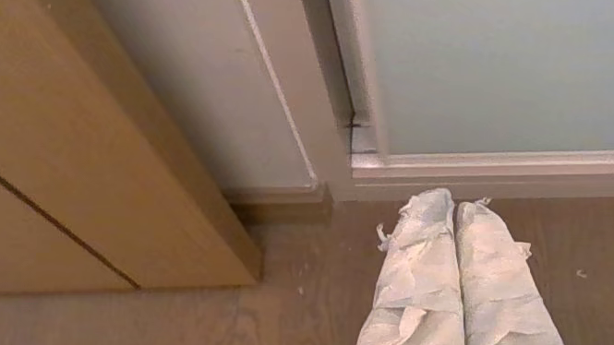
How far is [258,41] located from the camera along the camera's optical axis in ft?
1.893

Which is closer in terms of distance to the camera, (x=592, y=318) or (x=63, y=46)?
(x=63, y=46)

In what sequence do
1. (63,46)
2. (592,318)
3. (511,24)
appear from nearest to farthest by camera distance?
(63,46) → (511,24) → (592,318)

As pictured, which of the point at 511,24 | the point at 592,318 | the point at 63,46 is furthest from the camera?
the point at 592,318

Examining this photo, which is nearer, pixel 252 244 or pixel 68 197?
pixel 68 197

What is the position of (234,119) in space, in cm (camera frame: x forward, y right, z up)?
(67.3, -7.5, 5.5)

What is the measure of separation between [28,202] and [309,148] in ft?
0.982

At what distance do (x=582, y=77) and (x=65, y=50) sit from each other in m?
0.479

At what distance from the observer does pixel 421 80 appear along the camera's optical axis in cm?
63.9

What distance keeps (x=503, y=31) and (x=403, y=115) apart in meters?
0.163

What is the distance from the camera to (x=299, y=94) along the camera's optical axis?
0.642 meters

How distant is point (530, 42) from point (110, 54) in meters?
0.375

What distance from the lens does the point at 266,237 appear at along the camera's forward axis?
0.836 m

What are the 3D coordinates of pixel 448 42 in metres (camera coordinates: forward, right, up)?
(0.588, 0.139, 0.126)

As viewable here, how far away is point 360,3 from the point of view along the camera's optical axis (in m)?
0.554

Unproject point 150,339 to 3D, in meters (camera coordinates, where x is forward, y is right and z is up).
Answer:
(0.790, -0.200, -0.218)

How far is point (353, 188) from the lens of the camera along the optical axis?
817 mm

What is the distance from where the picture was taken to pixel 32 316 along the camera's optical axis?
33.17 inches

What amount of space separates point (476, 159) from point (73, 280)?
0.534m

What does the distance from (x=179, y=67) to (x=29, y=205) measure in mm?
194

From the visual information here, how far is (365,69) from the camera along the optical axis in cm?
63.2

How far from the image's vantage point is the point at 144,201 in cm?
59.4

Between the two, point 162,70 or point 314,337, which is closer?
point 162,70
